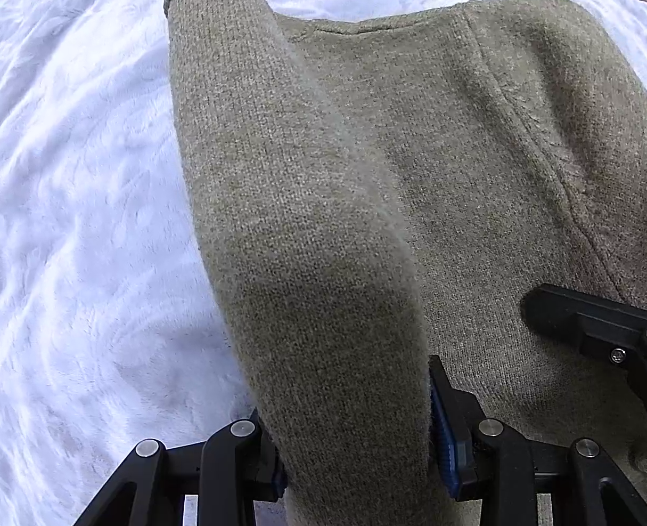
**Question:** How far from the camera would you say the point at (312, 294) is?
**Answer:** That's 3.0 in.

**Question:** For this image, determine the depth of the point at (302, 98).
**Answer:** Maybe 3.6 in.

**Question:** How far is the point at (435, 145) from the point at (444, 2)?
**Answer:** The distance is about 6.4 in.

